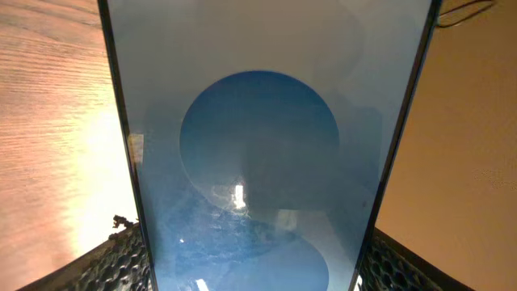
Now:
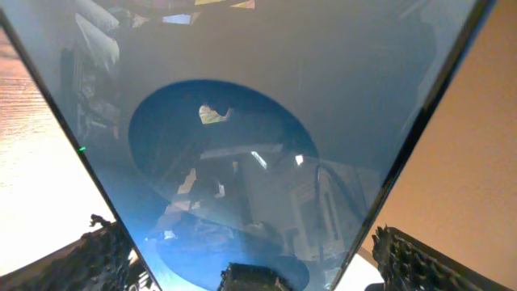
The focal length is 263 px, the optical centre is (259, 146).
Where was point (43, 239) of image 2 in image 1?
[108, 208]
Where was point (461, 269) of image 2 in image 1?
on the gripper
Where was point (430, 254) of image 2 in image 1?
on the gripper
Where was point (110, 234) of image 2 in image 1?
on the gripper
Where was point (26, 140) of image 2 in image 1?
[108, 111]
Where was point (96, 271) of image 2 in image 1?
on the gripper
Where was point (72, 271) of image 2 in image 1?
on the gripper
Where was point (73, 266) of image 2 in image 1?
on the gripper
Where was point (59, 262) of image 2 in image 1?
on the gripper
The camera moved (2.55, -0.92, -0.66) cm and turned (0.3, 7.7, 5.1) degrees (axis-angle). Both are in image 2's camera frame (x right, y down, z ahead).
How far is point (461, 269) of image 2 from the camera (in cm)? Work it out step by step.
In image 1: it moves with the camera, so can't triangulate
Depth by eye ~ 6.6 cm
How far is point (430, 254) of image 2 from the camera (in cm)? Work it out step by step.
In image 1: it moves with the camera, so can't triangulate
Depth by eye ~ 7.3 cm
